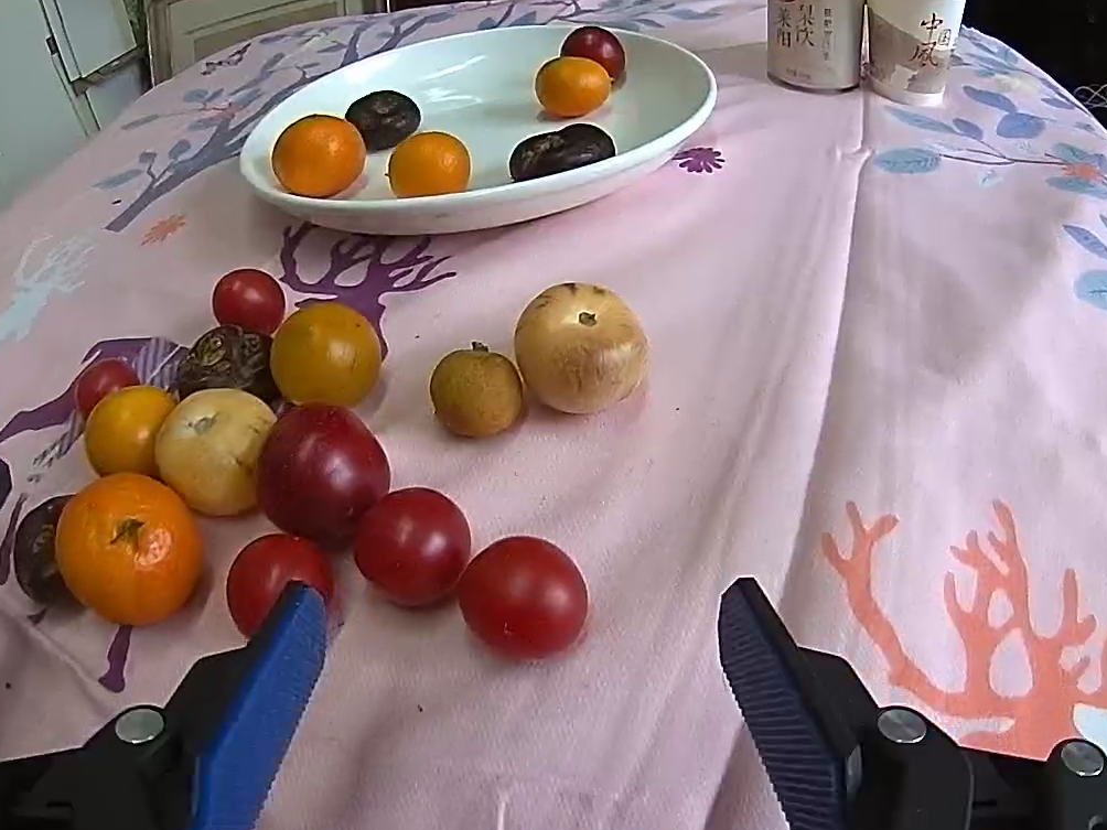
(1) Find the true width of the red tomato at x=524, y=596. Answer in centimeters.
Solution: about 3.0 cm
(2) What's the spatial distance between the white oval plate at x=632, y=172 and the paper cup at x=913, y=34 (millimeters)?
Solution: about 231 mm
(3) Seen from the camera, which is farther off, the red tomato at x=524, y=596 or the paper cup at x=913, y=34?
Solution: the paper cup
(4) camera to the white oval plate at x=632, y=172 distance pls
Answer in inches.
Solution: about 10.5 in
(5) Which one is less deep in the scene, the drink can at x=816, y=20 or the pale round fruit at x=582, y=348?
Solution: the pale round fruit
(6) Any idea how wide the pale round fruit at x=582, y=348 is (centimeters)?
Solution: about 3.9 cm
